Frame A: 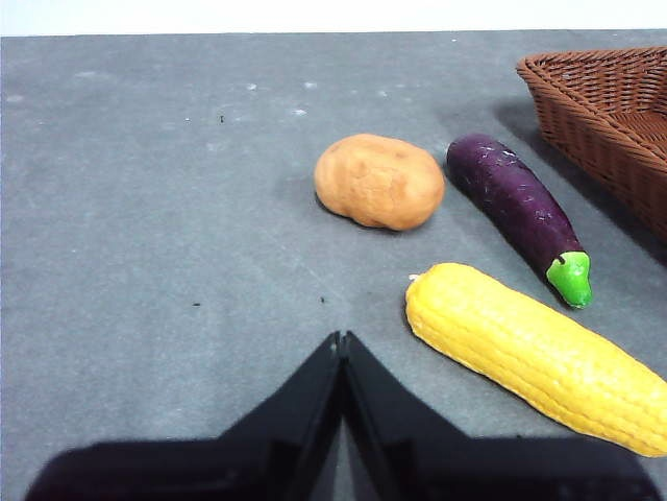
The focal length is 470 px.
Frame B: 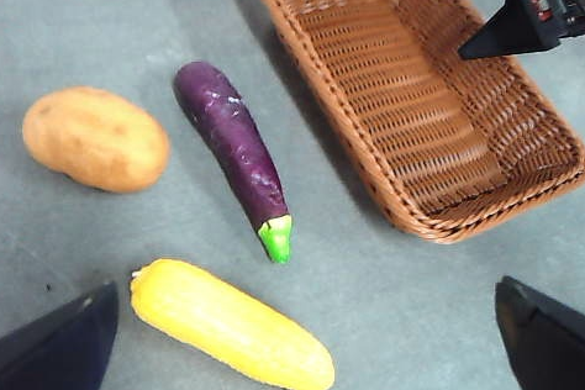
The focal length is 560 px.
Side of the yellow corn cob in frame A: right.
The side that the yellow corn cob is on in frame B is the left.
